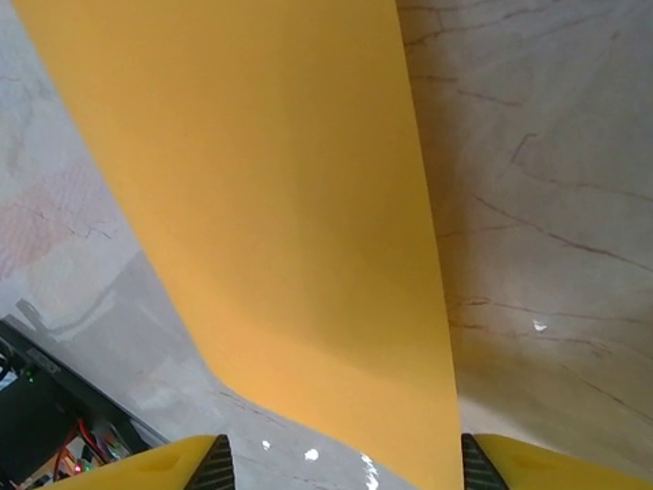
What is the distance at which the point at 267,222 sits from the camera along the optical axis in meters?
0.10

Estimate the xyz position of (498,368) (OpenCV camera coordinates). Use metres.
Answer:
(0.029, 0.021, 0.089)

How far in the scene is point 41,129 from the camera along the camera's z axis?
0.16 meters

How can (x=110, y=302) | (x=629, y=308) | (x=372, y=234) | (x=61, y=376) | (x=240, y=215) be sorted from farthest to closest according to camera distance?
1. (x=61, y=376)
2. (x=110, y=302)
3. (x=240, y=215)
4. (x=372, y=234)
5. (x=629, y=308)

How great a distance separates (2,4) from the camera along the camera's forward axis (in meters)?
0.13

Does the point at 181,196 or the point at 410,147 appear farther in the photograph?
the point at 181,196

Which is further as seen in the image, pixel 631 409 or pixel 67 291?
pixel 67 291

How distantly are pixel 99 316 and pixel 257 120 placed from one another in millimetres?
181

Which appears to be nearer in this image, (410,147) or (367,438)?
(410,147)

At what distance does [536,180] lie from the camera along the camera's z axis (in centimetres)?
6.6

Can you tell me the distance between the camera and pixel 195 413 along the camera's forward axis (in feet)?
0.75

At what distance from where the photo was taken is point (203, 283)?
0.464ft

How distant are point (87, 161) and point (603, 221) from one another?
132 millimetres

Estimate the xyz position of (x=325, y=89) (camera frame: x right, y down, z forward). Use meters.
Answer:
(0.000, -0.022, 0.077)

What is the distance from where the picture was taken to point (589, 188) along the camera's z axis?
0.06m

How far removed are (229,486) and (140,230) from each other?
0.269 ft

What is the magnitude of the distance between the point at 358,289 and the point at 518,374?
0.03 m

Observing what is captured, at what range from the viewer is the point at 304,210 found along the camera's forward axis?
9.5 cm

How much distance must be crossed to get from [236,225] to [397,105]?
0.05 m

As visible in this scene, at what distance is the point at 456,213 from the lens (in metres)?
0.08

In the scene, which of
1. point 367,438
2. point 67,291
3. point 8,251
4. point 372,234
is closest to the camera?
point 372,234

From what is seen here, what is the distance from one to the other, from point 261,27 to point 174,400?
0.20 metres

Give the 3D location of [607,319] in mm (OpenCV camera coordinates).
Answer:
(37, 10, 70)
